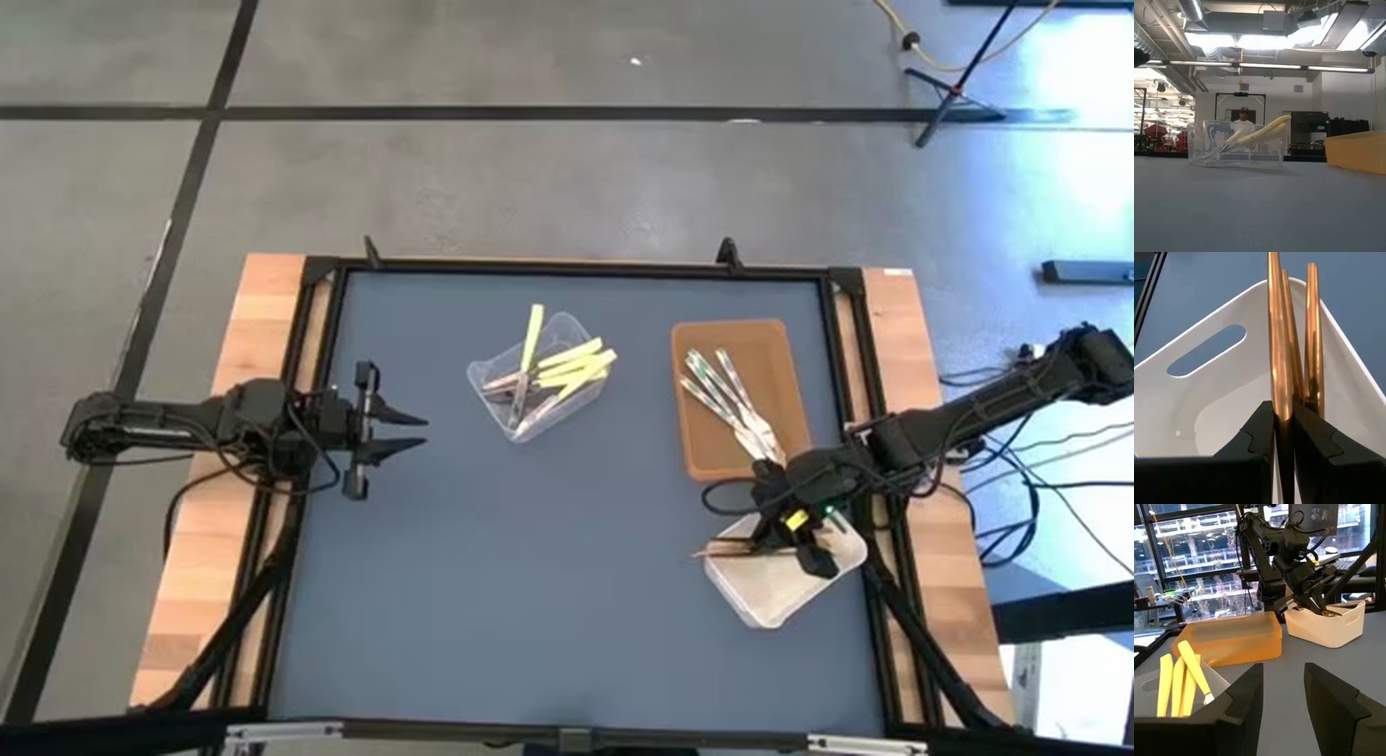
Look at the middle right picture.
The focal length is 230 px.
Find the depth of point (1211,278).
In camera coordinates, point (1211,278) has a depth of 0.26 meters.
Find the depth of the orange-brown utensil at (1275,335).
In camera coordinates, the orange-brown utensil at (1275,335) has a depth of 0.09 meters.
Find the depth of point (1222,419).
In camera coordinates, point (1222,419) has a depth of 0.20 meters.
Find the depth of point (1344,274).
In camera coordinates, point (1344,274) has a depth of 0.19 meters.
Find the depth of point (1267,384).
In camera coordinates, point (1267,384) has a depth of 0.19 meters.
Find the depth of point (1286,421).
In camera coordinates, point (1286,421) has a depth of 0.09 meters.
